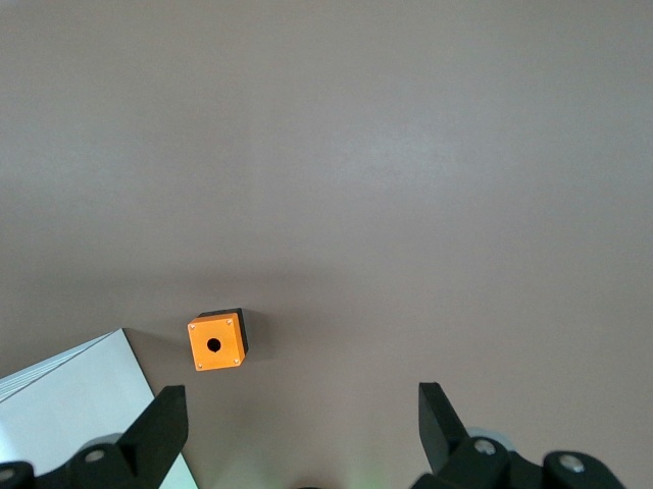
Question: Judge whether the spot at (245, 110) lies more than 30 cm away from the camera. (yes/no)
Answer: yes

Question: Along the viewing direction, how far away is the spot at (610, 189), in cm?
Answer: about 62.8 cm

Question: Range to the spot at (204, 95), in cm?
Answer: about 62.4 cm

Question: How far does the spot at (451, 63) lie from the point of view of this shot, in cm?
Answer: about 61.1 cm

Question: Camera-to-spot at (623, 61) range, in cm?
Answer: about 60.5 cm

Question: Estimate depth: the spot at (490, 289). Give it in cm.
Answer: about 65.2 cm

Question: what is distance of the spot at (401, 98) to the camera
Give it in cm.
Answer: about 61.9 cm

